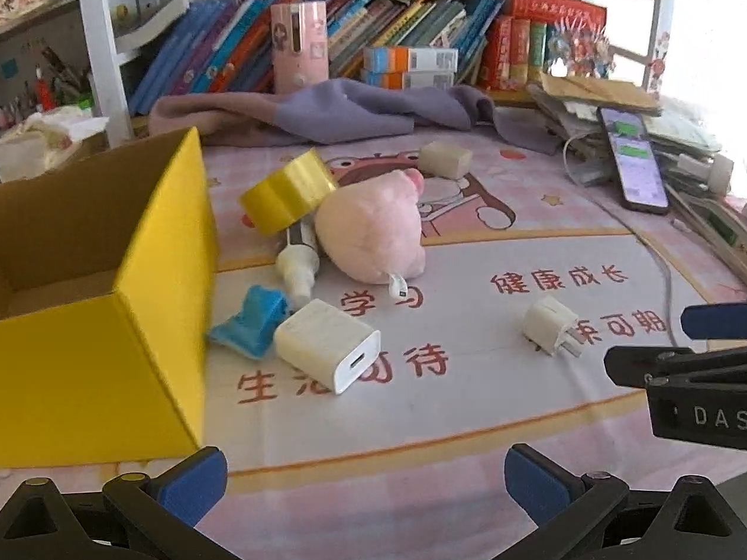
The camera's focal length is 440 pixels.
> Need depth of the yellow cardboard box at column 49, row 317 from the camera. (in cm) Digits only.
14.3
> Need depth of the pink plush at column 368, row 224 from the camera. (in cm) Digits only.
28.8
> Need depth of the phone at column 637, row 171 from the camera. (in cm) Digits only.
45.1
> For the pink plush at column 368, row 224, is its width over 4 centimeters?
Yes.
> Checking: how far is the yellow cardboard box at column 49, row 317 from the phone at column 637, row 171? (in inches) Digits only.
23.5
